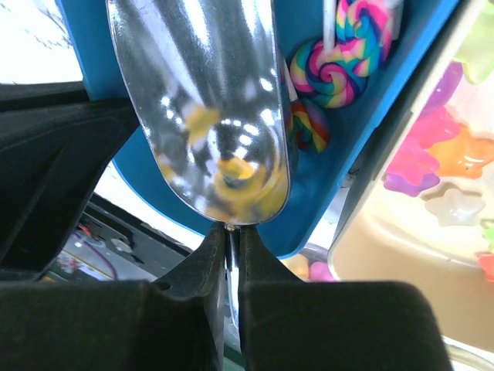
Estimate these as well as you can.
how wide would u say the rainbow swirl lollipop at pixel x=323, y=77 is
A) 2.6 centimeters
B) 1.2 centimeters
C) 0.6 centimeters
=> A
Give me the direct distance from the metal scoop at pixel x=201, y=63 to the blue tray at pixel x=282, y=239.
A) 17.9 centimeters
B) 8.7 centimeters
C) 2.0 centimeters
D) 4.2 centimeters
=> B
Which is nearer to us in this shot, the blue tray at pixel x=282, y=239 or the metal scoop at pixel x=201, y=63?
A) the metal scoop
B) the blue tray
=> A
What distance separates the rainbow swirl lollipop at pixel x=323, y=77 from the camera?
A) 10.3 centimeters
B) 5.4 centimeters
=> A
